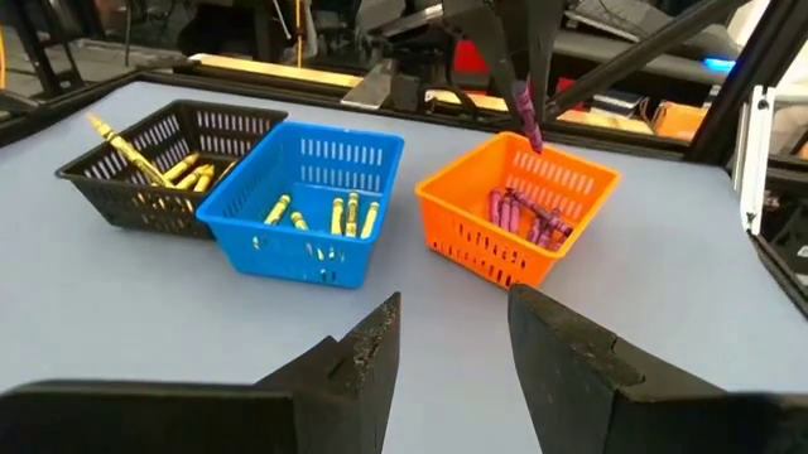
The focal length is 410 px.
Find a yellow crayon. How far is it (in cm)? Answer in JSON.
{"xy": [116, 140], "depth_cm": 31.1}
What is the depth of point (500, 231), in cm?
26.4
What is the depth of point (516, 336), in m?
0.094
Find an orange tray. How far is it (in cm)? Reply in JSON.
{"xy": [564, 182], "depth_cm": 37.2}
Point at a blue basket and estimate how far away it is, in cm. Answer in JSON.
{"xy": [312, 163], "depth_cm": 37.6}
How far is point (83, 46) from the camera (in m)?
3.148
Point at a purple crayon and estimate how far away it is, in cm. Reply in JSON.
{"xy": [532, 131], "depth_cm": 26.3}
